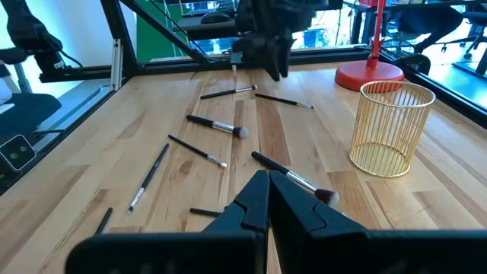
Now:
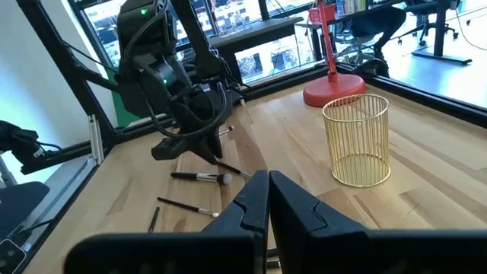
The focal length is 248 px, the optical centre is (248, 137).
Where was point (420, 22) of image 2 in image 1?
[473, 33]
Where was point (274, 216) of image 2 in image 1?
on the gripper
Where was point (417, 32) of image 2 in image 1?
[466, 43]
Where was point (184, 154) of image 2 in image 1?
[203, 100]
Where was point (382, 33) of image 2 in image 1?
[429, 34]
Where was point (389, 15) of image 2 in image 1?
[443, 16]
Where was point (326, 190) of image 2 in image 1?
[340, 170]
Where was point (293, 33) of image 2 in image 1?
[339, 8]
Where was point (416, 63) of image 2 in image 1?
[454, 76]
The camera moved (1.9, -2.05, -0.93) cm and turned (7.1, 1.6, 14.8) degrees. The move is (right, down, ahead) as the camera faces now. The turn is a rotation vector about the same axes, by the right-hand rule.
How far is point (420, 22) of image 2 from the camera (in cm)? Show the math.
In image 1: (473, 33)
Lens distortion: small
Corrected for the turn = (473, 33) rotated by (-7.1, -1.6, -14.8) degrees = (422, 21)
Disparity in x = 422 − 420 = 2 px, too small to triangulate
Depth by eye ≈ 346.9 cm
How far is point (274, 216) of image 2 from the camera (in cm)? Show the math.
In image 1: it moves with the camera, so can't triangulate
Depth by eye ≈ 9.2 cm
